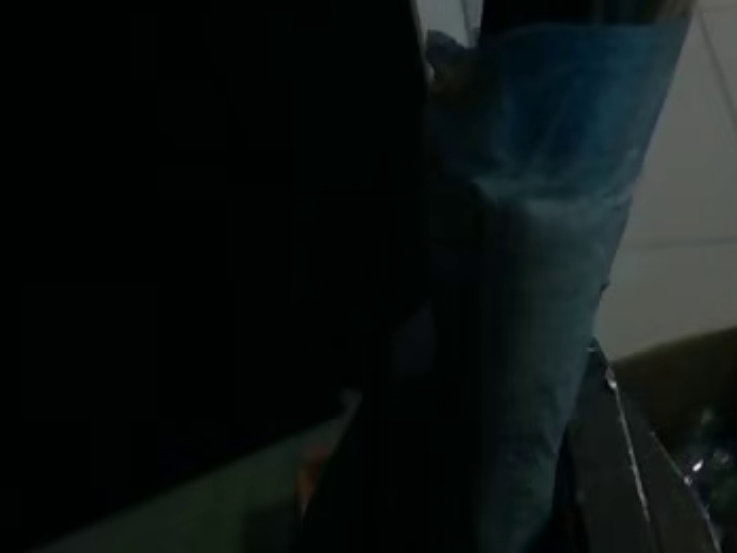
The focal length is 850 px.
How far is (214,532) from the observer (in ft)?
3.028

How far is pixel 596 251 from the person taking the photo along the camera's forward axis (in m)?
0.061

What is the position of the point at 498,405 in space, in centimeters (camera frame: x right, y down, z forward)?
(1.0, 1.0, 6.6)

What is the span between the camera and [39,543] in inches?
36.66

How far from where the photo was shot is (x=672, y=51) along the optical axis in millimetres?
61

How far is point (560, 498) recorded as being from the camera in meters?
0.071

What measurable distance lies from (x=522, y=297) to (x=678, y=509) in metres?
0.026

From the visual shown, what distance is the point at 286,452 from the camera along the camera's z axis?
960 millimetres

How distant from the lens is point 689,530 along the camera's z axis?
0.228 feet

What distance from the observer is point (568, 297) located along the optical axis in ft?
0.202

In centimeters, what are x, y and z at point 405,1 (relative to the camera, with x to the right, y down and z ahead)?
(2.7, -19.8, 60.9)

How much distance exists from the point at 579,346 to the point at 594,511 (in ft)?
0.049

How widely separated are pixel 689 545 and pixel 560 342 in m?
0.022

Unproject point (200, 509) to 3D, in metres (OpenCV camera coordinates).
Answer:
(-0.181, 0.252, 0.945)

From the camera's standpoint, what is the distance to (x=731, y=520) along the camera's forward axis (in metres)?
0.708
